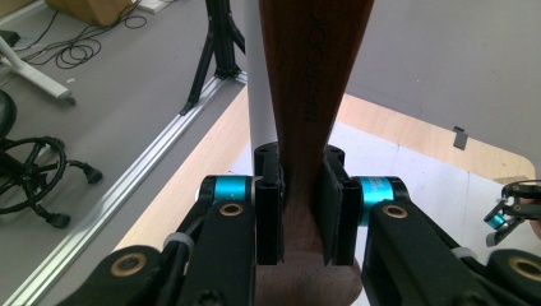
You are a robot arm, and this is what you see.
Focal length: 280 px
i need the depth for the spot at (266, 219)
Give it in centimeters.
7.8 centimeters

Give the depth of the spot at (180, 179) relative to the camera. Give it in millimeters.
492 millimeters

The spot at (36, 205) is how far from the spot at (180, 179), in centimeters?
89.0 centimeters

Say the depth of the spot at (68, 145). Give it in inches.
49.5 inches

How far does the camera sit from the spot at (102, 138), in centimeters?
128.5 centimeters

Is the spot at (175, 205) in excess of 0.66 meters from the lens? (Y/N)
N

